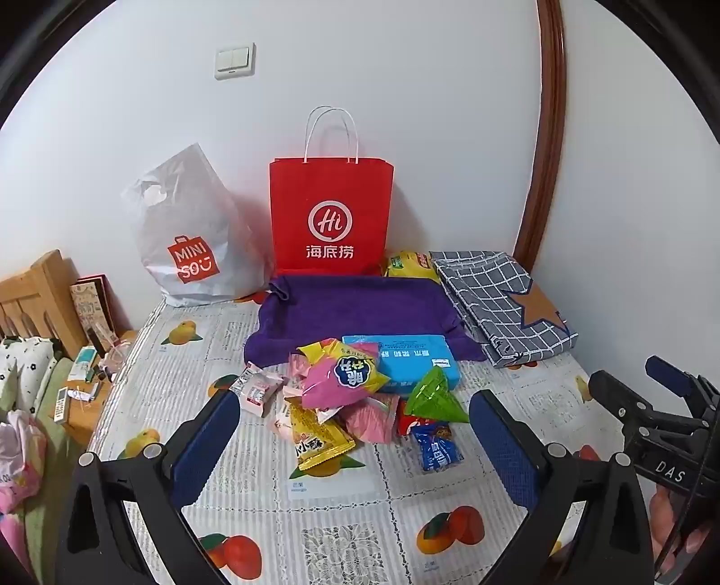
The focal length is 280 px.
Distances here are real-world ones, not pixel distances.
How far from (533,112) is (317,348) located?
81.6 cm

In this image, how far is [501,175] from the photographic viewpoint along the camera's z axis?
23.71 inches

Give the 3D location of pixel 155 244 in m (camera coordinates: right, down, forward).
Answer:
(-0.380, -0.130, 0.417)

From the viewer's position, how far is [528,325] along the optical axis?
1.646 ft

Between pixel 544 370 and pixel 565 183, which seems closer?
pixel 544 370

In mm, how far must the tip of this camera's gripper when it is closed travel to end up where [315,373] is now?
152

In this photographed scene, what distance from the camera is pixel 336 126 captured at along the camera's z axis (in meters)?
0.50

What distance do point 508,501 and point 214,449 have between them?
34.0 cm

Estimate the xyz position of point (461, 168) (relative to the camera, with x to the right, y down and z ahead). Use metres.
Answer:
(0.268, -0.358, 0.586)

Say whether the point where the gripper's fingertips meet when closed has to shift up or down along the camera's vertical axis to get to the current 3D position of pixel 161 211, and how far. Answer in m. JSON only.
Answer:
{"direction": "up", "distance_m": 0.206}

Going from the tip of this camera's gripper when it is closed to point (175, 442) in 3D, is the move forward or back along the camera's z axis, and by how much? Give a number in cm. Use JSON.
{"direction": "back", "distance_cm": 6.6}

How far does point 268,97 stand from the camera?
1.414ft

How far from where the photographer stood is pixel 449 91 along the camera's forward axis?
1.518 feet

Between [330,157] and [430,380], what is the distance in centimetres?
49.4

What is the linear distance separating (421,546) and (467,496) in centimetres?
8.3

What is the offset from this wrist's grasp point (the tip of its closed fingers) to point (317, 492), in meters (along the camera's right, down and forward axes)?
(-0.041, 0.162, 0.125)

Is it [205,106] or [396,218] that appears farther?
[396,218]

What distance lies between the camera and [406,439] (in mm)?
321

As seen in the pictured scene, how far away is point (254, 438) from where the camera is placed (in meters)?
0.31

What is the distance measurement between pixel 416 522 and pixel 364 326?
33.8 cm

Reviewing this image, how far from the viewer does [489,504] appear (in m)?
0.24

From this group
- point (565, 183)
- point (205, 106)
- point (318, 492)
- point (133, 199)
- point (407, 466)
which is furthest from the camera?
point (565, 183)

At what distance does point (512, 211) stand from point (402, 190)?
1.152 ft

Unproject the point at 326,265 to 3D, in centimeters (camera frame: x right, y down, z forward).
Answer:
(-5.6, -9.7, 56.2)

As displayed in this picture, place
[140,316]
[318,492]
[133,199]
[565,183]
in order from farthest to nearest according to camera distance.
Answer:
1. [140,316]
2. [565,183]
3. [133,199]
4. [318,492]

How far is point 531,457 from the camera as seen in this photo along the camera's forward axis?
2.40 inches

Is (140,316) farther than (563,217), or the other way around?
(140,316)
